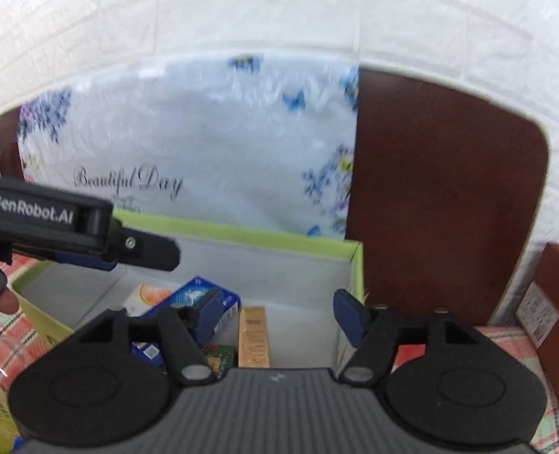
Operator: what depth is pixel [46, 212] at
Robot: 7.0 centimeters.
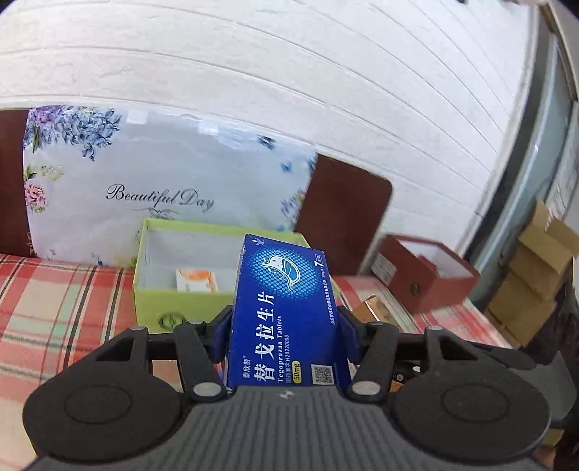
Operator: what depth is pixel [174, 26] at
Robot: 26.1 centimeters.
